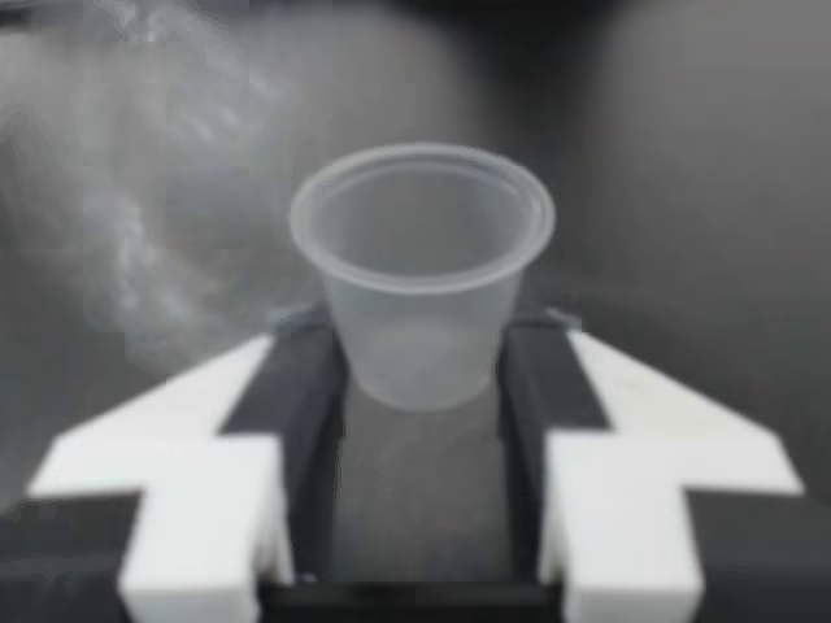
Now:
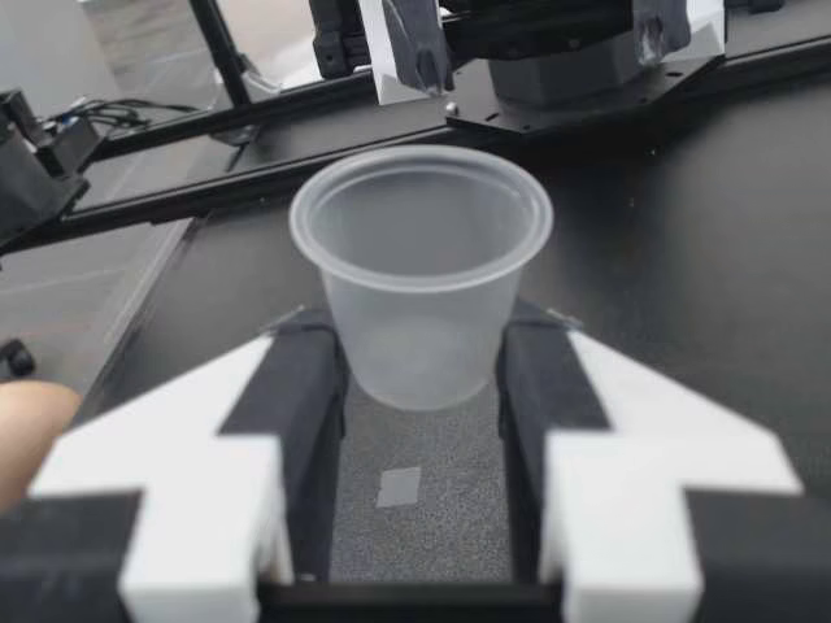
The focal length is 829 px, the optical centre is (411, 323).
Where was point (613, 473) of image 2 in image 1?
on the gripper
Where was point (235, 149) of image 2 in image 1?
out of view
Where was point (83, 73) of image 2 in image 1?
out of view
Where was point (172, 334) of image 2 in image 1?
[33, 143]
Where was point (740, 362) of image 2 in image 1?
[669, 217]
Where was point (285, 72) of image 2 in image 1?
out of view
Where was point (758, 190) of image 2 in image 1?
[706, 45]
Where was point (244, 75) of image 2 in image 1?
out of view
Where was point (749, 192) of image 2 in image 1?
[696, 47]
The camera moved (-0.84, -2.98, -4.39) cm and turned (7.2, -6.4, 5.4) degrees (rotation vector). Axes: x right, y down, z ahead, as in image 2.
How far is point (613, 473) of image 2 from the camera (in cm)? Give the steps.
Same point in image 1: it moves with the camera, so can't triangulate
Depth: about 6.5 cm
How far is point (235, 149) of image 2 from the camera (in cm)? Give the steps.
Same point in image 1: out of view, so can't triangulate
Depth: about 79.2 cm
